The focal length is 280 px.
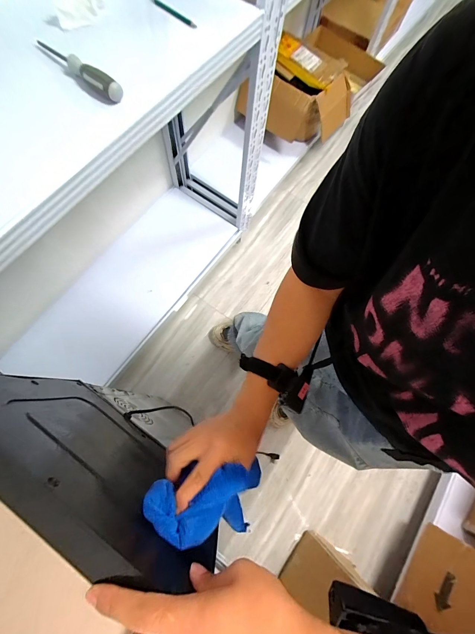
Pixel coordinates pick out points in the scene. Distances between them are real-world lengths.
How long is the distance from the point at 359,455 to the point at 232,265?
3.268 feet

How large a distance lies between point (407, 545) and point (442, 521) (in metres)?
0.187

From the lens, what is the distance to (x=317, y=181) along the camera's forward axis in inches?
67.26

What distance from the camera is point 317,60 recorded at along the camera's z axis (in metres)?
1.275

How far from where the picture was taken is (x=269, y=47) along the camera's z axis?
0.697m

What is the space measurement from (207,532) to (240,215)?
1.192 meters

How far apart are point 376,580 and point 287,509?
377 mm

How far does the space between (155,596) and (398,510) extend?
1313 millimetres

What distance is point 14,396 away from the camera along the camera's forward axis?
1.067 ft

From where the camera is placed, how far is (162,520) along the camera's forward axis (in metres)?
0.280

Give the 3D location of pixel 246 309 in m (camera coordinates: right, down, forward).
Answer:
(0.046, -0.037, 1.363)

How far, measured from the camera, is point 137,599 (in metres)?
0.198

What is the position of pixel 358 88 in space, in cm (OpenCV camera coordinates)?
(65.6, -123.4, 153.6)

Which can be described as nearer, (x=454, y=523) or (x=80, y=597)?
(x=80, y=597)

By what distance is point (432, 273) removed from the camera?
0.223m

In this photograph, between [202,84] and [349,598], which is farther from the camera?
[202,84]

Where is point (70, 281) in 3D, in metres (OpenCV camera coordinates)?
(-0.636, -0.134, 1.080)

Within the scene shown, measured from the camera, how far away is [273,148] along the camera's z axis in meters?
1.327

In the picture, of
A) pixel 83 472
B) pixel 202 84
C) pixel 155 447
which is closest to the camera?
pixel 83 472

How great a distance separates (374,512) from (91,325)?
1.362 meters

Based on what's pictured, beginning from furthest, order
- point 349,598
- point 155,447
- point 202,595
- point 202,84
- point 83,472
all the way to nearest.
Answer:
point 202,84, point 155,447, point 83,472, point 349,598, point 202,595

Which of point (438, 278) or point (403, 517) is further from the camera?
point (403, 517)

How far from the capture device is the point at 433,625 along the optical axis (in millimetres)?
788
